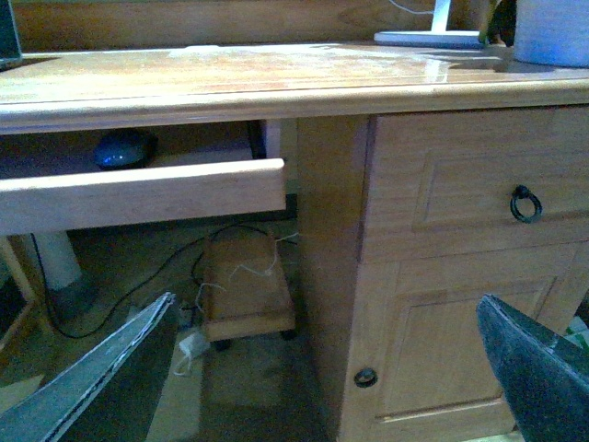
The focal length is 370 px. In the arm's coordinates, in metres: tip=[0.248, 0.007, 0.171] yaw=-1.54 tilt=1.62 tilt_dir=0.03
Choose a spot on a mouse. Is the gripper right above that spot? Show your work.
Mouse: pixel (125, 147)
Spot straight below the gripper: (323, 307)
Gap right in the image ~ -0.168 m
Gap up in the image ~ 0.258 m
Image right, in the arm's axes = (cos(yaw), sin(yaw)) = (cos(-1.54), sin(-1.54)) = (0.031, -1.000)
Image up, in the arm's axes = (-sin(yaw), cos(yaw)) = (1.000, 0.031)
Move = gap right * image right + gap up * image up = -0.168 * (0.031, -1.000) + 0.258 * (1.000, 0.031) = (0.253, 0.176) m
New position = tip + move = (0.248, 0.007) + (0.253, 0.176) = (0.501, 0.183) m
Distance to move = sqrt(0.253**2 + 0.176**2) = 0.308 m
Lined up (within 0.02 m)? 0.308 >= 0.02, so no
